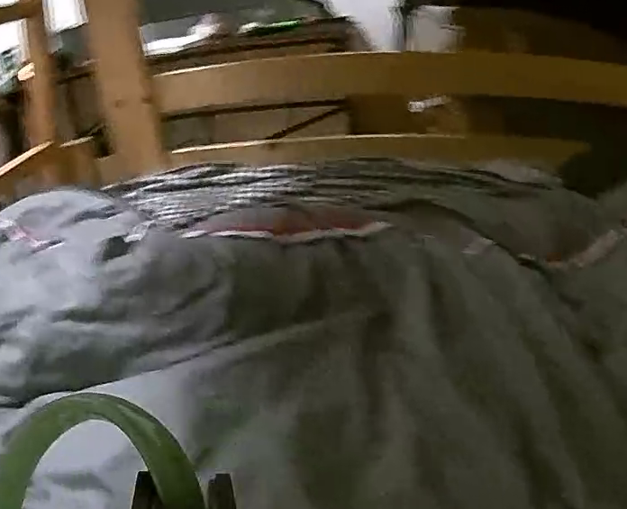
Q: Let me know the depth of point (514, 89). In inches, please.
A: 34.0 inches.
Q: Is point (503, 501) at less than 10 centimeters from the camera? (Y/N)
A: N
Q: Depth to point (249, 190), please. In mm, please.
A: I'd estimate 875 millimeters.
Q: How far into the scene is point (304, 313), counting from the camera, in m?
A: It's 0.512 meters away.
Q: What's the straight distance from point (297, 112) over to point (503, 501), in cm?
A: Around 195.2 centimeters.
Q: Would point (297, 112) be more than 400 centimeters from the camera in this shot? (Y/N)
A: N
